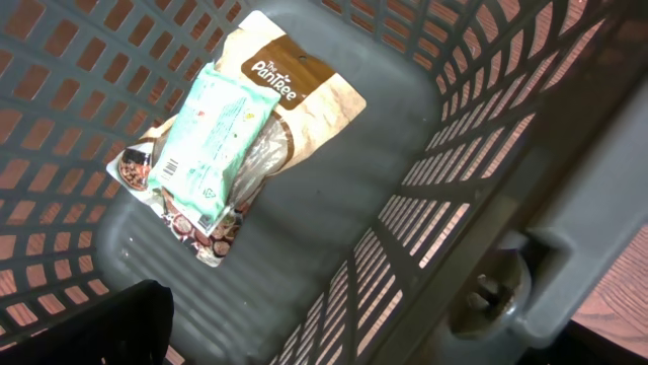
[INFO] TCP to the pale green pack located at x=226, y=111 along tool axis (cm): 22.0
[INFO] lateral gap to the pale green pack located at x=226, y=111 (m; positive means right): -0.088
